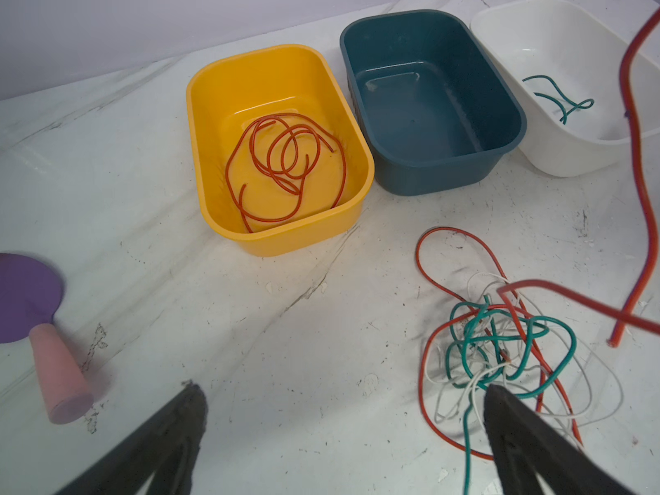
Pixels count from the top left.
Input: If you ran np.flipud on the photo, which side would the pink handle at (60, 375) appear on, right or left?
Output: left
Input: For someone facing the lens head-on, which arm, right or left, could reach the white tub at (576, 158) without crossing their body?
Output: left
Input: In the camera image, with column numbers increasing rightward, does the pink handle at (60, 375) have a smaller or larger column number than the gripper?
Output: smaller
